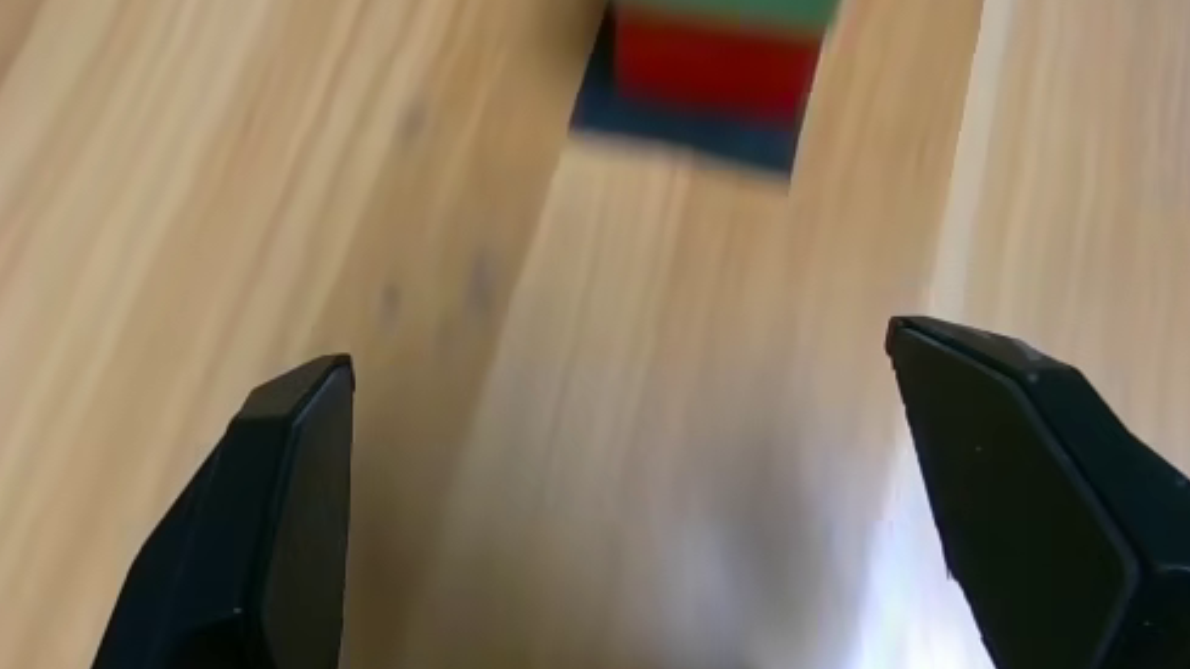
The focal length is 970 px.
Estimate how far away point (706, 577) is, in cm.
17.9
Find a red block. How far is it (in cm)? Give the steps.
Pixel: (670, 59)
Edge pixels: (616, 50), (810, 82)
Size in pixels = sqrt((810 - 616)**2 + (82 - 50)**2) = 197 px
Actual size ~ 3.9 cm
Distance from the camera = focal length * actual size / size in pixels = 970 * 3.9 / 197 = 19.2 cm
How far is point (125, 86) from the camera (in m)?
0.22
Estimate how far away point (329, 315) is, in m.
0.20
